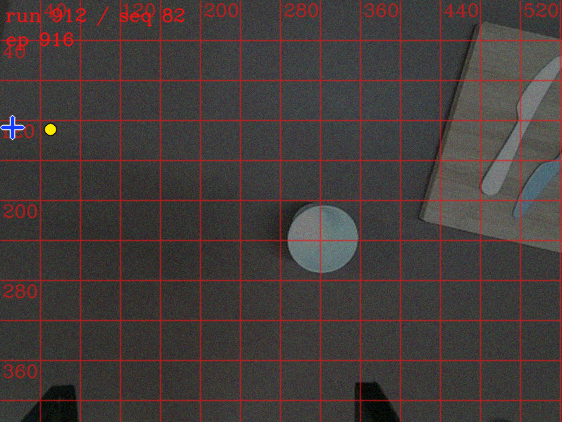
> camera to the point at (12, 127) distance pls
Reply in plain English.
Roughly 566 mm.
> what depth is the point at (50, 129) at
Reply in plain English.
569 mm, roughly.
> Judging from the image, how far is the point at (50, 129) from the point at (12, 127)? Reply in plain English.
Somewhere around 48 mm.
